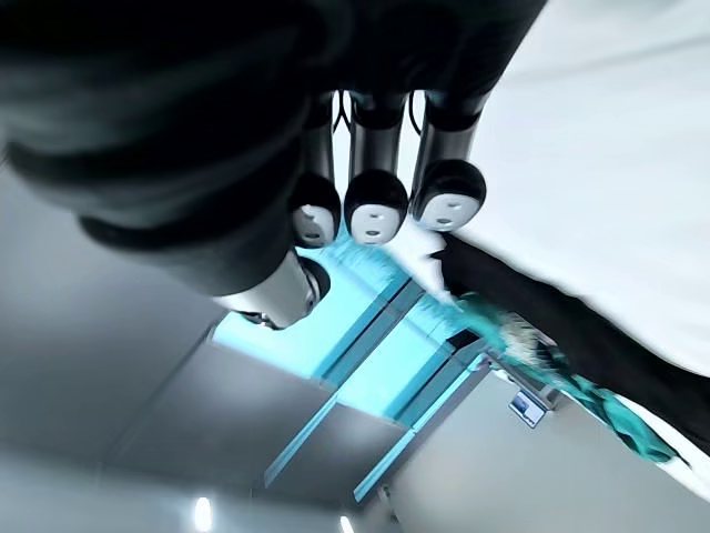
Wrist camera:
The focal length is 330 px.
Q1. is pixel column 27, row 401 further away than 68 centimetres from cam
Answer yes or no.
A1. Yes.

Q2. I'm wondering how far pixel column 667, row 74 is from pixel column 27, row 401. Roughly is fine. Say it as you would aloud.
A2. Two hundred forty-seven centimetres.

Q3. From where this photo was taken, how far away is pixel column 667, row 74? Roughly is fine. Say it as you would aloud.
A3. Fourteen centimetres.

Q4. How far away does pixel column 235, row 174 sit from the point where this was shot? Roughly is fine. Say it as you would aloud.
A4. Six centimetres.

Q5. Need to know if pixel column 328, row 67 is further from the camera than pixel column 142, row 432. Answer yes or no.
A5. No.

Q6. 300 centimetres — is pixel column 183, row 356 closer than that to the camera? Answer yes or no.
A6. Yes.

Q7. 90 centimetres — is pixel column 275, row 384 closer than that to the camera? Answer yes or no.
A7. No.

